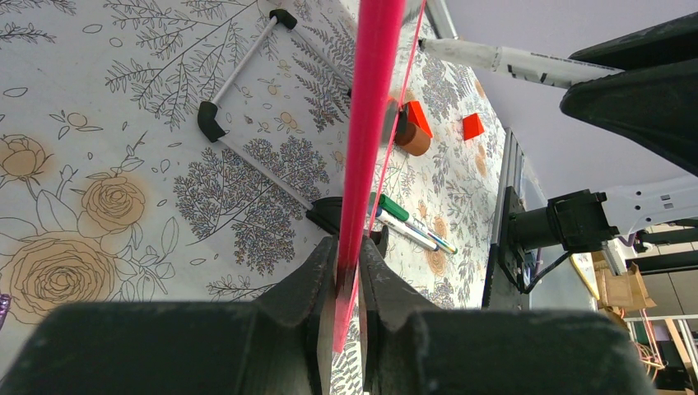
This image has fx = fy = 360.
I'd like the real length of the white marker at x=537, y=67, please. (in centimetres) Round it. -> 6 centimeters
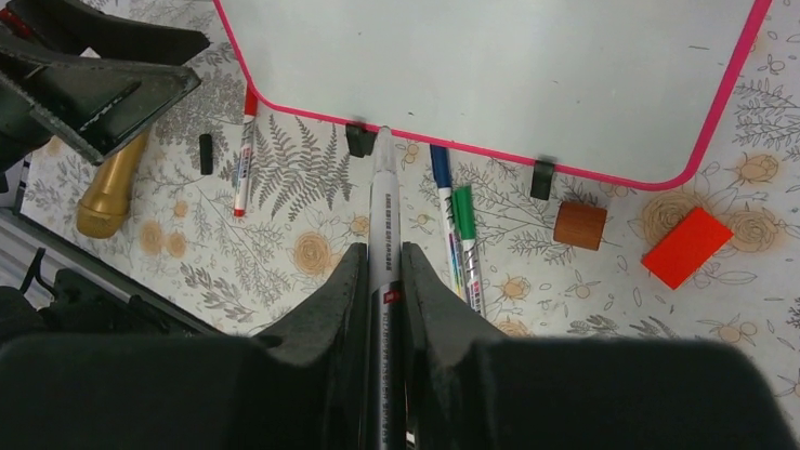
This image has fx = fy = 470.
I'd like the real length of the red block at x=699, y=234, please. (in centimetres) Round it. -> 5 centimeters
